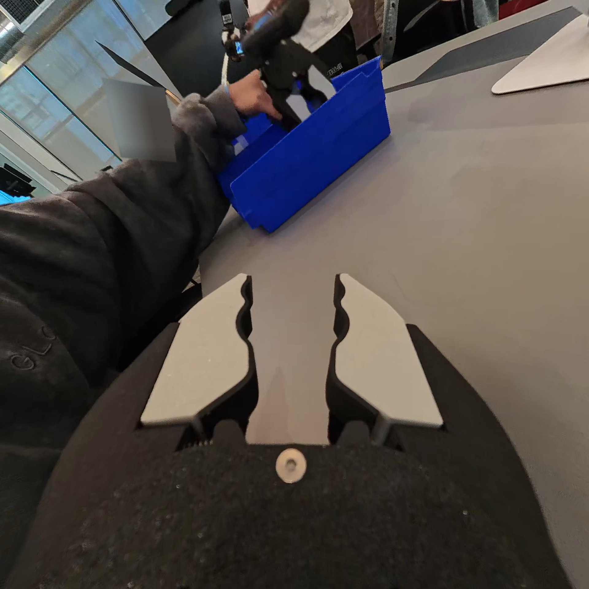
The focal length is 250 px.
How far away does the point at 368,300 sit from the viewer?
0.105 metres

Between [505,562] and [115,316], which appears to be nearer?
[505,562]

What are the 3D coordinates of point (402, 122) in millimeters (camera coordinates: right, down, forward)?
(185, -295, 424)

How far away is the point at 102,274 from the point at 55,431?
7.73 inches

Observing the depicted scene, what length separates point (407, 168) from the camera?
12.73 inches

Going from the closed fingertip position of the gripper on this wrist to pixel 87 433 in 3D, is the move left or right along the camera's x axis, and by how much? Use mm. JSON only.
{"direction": "left", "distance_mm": 48}

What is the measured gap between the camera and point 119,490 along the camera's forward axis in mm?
48

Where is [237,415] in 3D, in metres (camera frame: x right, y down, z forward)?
(-0.017, 0.035, 0.072)

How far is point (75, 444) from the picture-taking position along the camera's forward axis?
0.056 m

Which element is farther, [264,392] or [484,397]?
[264,392]

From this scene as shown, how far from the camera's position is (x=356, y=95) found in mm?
364

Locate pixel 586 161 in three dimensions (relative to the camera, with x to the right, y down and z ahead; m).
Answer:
(0.224, -0.102, 0.189)

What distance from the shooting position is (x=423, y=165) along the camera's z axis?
0.307 m

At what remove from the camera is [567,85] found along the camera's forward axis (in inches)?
10.07

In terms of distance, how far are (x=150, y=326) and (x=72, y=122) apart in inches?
207.96

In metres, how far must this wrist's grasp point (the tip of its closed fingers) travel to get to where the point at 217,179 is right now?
0.434

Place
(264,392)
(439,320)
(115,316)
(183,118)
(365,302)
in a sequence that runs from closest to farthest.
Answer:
1. (365,302)
2. (439,320)
3. (264,392)
4. (115,316)
5. (183,118)

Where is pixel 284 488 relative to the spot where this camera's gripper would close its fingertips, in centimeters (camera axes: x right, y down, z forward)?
(-0.1, 4.6, -9.7)

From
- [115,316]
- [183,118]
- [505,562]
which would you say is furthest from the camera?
[183,118]

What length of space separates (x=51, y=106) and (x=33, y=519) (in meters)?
5.632

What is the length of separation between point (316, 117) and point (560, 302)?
356 mm

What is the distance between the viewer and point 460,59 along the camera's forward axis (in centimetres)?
45.7

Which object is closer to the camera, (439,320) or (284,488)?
(284,488)

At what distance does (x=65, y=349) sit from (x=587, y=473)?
43.9 cm

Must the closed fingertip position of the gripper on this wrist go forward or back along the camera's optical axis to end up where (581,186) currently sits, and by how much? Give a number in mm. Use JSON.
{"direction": "forward", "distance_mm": 36}

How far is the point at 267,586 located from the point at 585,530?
0.444 ft

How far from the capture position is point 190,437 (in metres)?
0.061
